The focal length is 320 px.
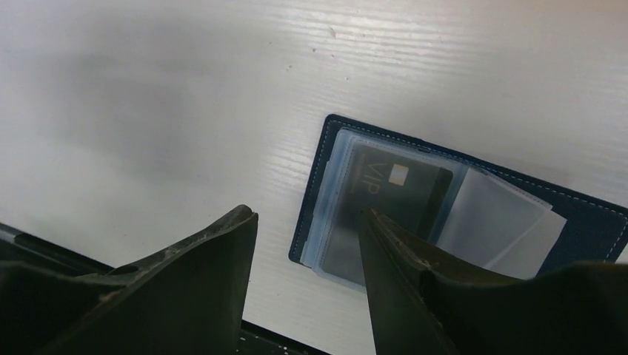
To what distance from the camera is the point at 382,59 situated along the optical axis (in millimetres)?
179

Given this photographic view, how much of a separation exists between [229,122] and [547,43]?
18.5 centimetres

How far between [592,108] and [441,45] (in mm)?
80

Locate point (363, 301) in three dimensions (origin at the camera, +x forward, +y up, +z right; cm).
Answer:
(22.0, -8.6, 3.6)

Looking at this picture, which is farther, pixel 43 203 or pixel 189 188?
pixel 43 203

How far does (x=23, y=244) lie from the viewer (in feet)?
1.01

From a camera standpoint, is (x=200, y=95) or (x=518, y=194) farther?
(x=200, y=95)

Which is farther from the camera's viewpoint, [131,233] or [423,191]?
[131,233]

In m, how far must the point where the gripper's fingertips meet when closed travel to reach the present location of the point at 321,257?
0.07

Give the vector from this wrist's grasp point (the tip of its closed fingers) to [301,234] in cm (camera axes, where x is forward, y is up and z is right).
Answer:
(6.7, -2.1, -0.5)

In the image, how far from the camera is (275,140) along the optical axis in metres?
0.21

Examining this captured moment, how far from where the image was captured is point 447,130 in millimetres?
178

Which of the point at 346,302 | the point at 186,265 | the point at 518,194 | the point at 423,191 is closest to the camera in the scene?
the point at 186,265

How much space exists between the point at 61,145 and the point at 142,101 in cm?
9.8

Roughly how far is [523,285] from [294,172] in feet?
0.57

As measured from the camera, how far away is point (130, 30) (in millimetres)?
221

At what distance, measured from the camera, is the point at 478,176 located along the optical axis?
168 mm

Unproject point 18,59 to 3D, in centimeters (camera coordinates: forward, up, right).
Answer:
(25.8, 9.5, -23.8)

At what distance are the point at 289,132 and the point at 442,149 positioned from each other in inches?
3.64

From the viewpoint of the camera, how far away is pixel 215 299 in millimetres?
92

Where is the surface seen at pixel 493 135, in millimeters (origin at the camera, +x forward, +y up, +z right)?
(172, 22, 99)

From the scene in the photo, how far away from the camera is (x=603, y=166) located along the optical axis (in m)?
0.16

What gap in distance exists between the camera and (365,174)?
0.19 m

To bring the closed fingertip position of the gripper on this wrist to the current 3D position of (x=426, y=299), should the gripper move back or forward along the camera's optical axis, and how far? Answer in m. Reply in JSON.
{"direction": "back", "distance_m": 0.082}

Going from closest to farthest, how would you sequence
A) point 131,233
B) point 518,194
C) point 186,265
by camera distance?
point 186,265
point 518,194
point 131,233

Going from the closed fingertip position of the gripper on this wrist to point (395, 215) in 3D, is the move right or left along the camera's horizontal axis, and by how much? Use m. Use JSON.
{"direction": "right", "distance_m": 0.051}

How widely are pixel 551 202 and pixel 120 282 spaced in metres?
0.20
